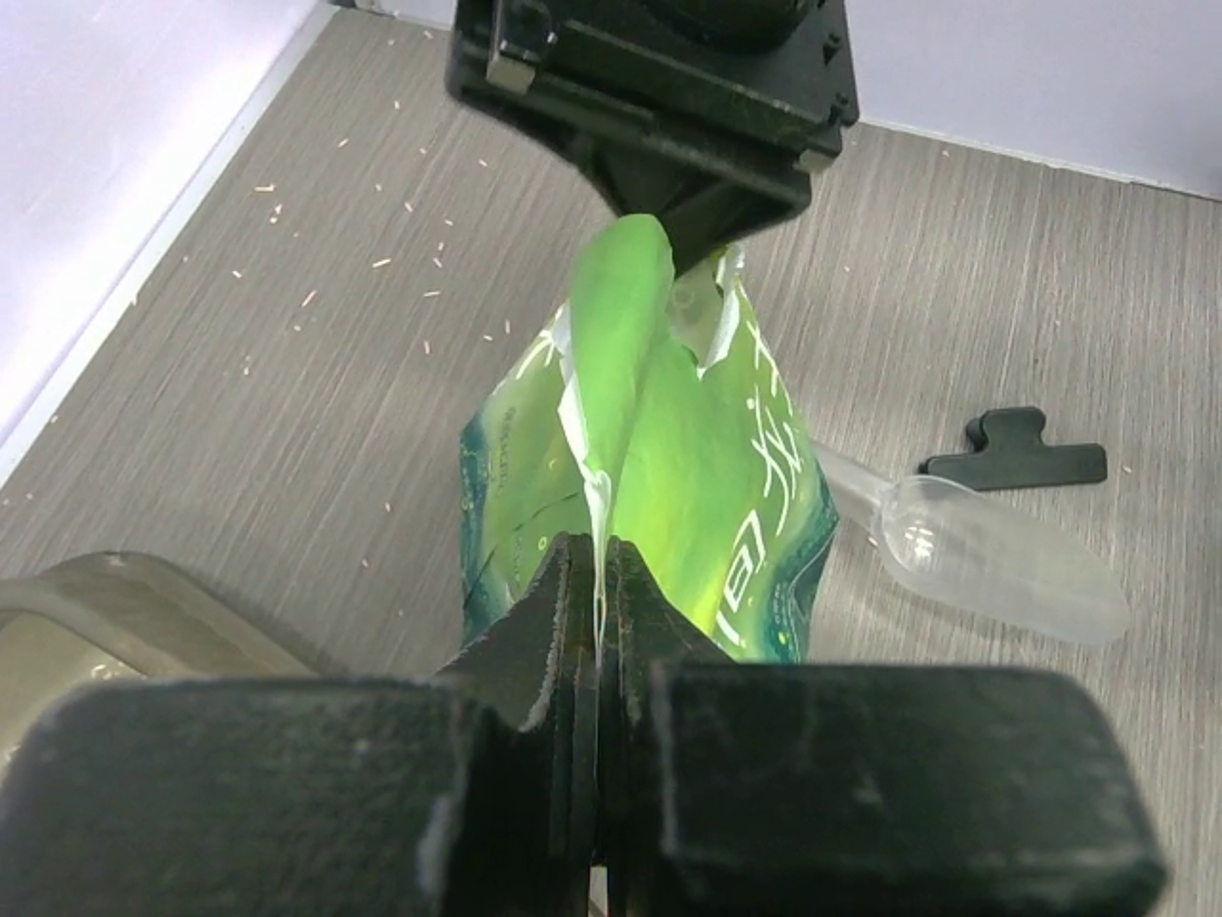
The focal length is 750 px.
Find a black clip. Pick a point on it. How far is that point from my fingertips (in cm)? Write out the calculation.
Where the fingertips would meet: at (595, 554), depth: about 14.9 cm
Black clip: at (1012, 459), depth: about 41.4 cm
Ahead = object depth - fingertip depth = 41.4 - 14.9 = 26.5 cm
Right of the fingertips: about 22.6 cm
Down from the fingertips: about -2.0 cm
Straight-line distance = sqrt(ahead^2 + right^2 + down^2) = sqrt(26.5^2 + 22.6^2 + (-2.0)^2) = 34.9 cm
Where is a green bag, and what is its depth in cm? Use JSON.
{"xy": [711, 472], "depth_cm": 19.5}
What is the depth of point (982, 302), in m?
0.466
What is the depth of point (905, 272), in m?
0.477
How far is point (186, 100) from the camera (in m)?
0.534
